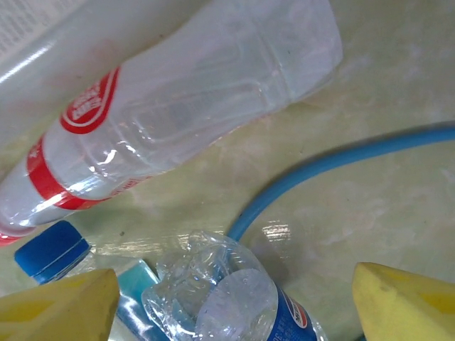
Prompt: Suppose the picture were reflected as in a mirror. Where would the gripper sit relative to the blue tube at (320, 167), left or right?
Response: Right

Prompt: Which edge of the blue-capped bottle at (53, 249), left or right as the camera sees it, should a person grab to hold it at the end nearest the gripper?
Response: Right

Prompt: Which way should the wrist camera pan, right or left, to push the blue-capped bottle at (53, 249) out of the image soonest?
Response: Right

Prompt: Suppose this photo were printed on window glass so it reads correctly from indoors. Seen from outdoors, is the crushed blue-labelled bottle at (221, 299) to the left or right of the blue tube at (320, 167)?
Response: Right

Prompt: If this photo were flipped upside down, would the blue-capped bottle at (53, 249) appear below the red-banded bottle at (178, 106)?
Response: No

